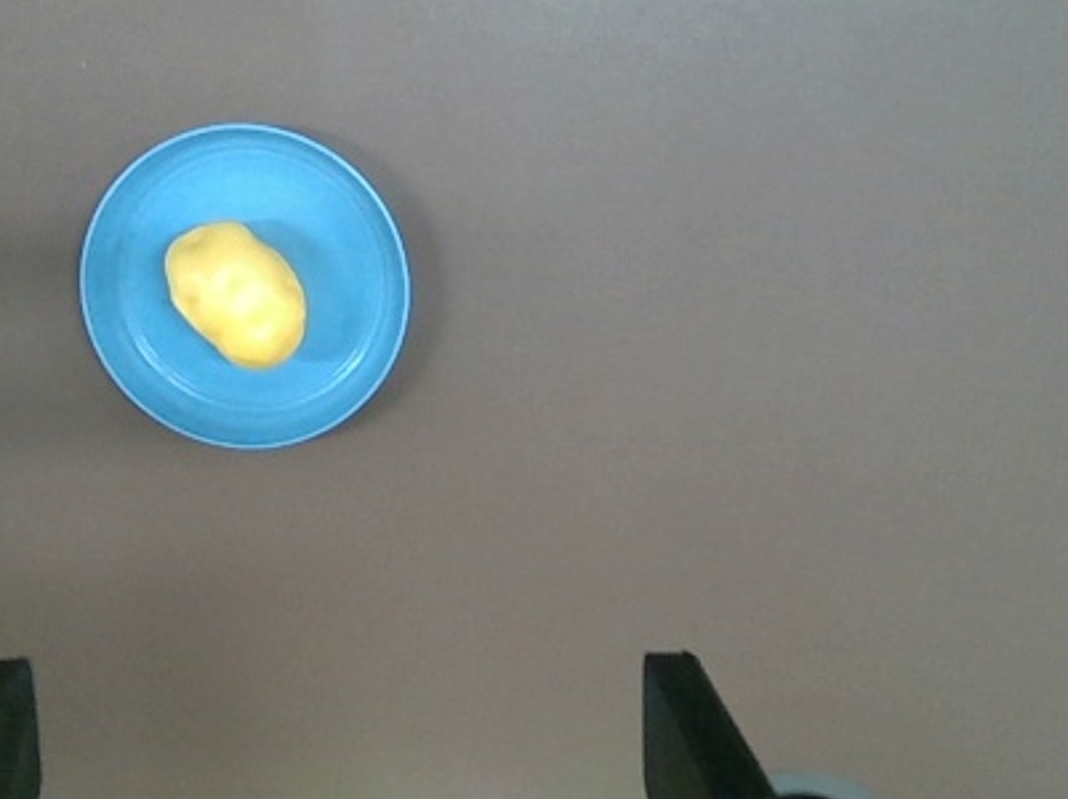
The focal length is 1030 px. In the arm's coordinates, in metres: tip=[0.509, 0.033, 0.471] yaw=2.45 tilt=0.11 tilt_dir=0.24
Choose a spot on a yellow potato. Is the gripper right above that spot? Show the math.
Yellow potato: at (238, 294)
Going straight down, the gripper lands at: (432, 240)
Error right in the picture ≈ -0.105 m
Error up in the picture ≈ -0.021 m
Picture right, in the arm's axes = (cos(yaw), sin(yaw)) = (cos(2.45), sin(2.45)) = (-0.770, 0.638)
Picture up, in the arm's axes = (-sin(yaw), cos(yaw)) = (-0.638, -0.770)
Move = error right × picture right + error up × picture up = -0.105 × (-0.770, 0.638) + (-0.021) × (-0.638, -0.770) = (0.094, -0.051) m
Target = tip + move = (0.509, 0.033) + (0.094, -0.051) = (0.603, -0.018) m
Distance to move = √(0.094² + (-0.051)²) = 0.107 m
Lined up (within 0.02 m)? 0.107 ≥ 0.02, so no
